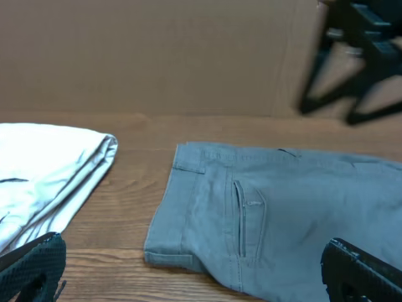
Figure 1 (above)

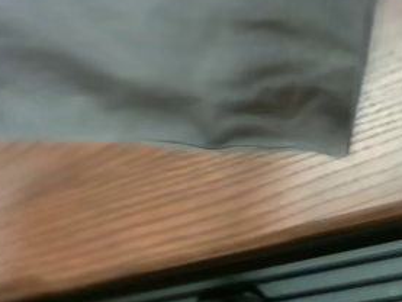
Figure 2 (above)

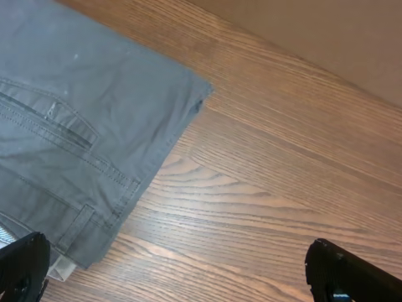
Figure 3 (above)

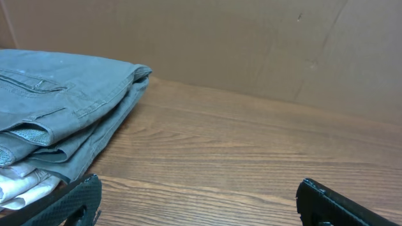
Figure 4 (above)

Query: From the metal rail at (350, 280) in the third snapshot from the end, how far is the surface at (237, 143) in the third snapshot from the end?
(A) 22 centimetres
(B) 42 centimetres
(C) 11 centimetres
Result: (C) 11 centimetres
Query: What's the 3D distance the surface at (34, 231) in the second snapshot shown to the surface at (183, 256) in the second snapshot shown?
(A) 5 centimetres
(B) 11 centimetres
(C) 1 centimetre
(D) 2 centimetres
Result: (B) 11 centimetres
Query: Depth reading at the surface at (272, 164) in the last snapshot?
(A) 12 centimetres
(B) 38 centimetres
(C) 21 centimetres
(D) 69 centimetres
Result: (B) 38 centimetres
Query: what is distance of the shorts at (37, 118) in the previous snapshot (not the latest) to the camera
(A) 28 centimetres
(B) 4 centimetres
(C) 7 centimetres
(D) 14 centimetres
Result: (A) 28 centimetres
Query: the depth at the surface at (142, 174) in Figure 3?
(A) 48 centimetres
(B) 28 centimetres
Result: (B) 28 centimetres
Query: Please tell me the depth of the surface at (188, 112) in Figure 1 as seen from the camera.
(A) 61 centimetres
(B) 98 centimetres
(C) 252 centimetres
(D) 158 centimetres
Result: (A) 61 centimetres
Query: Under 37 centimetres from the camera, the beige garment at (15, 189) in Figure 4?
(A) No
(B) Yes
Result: (B) Yes
